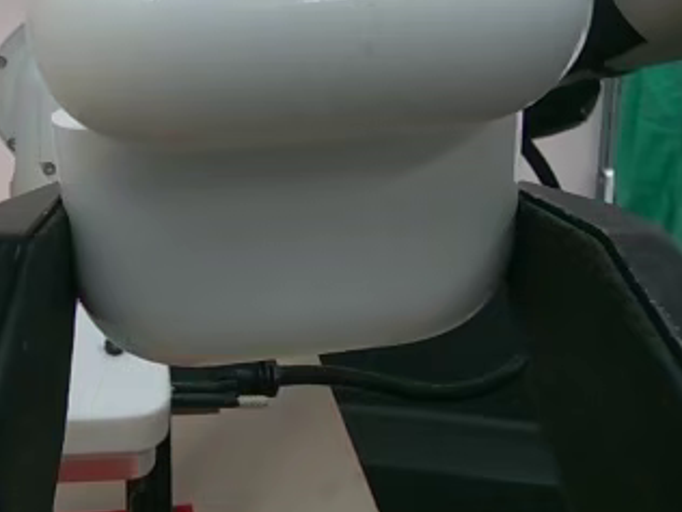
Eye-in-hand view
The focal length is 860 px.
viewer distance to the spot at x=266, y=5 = 7.2 centimeters.
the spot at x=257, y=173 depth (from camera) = 8.7 centimeters.
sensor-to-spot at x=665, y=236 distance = 8.5 centimeters.
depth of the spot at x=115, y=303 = 9.3 centimeters.
